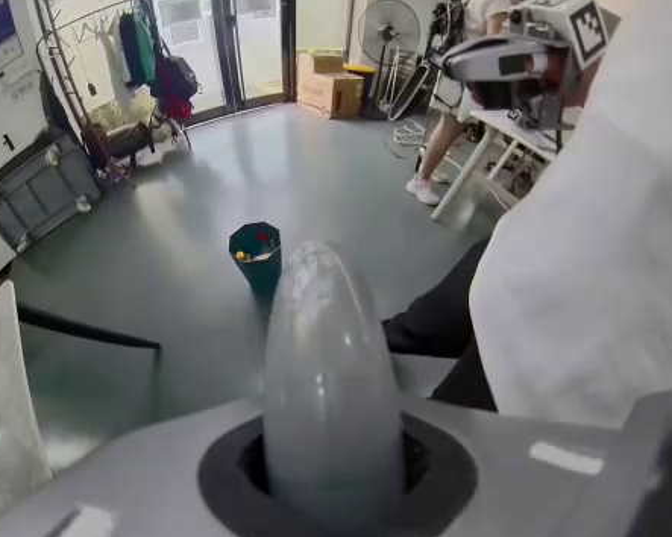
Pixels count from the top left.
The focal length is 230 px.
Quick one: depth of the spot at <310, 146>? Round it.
78 in
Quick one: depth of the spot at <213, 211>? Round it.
54 in
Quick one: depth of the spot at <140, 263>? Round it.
43 in
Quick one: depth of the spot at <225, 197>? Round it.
58 in
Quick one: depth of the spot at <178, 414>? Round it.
28 in
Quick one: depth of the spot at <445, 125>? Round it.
49 in
